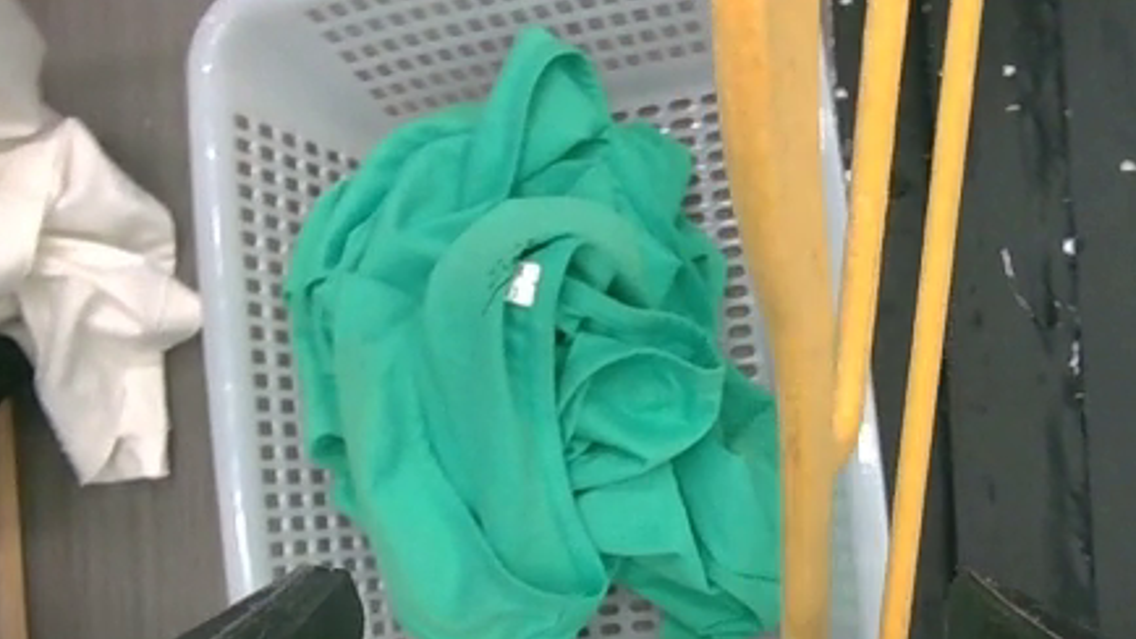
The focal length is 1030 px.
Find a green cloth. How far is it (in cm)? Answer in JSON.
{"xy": [545, 438], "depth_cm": 39.9}
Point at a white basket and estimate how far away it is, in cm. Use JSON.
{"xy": [388, 30], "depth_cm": 45.1}
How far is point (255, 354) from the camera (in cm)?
44.4
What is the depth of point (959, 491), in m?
0.47
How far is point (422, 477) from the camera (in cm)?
41.7
